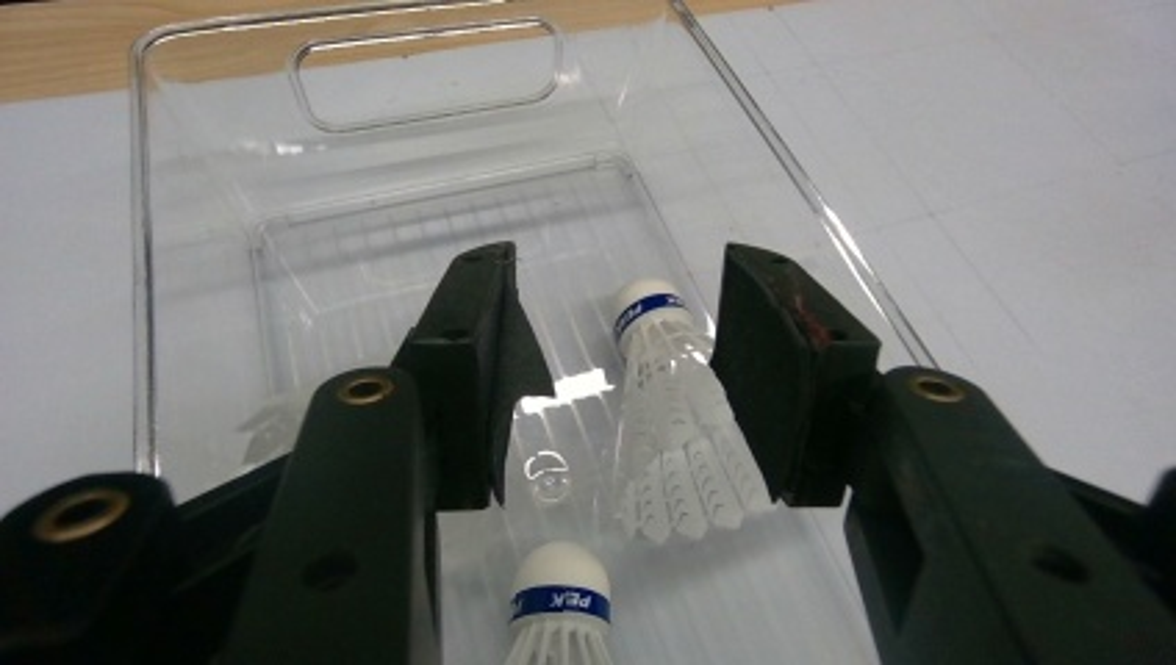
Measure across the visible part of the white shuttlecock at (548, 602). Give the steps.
Physical size ≈ 2.3 cm
Edges: (514, 602), (608, 602)
Apparent size = 608 − 514 = 94 px
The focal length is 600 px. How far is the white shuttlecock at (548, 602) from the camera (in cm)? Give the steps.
Depth = focal length × physical size ÷ apparent size = 600 × 2.3 ÷ 94 = 14.7 cm
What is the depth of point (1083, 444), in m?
0.217
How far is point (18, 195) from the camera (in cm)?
21.7
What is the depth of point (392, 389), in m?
0.078
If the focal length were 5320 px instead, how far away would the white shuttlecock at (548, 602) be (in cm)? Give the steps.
Depth = focal length × physical size ÷ apparent size = 5320 × 2.3 ÷ 94 = 130.2 cm
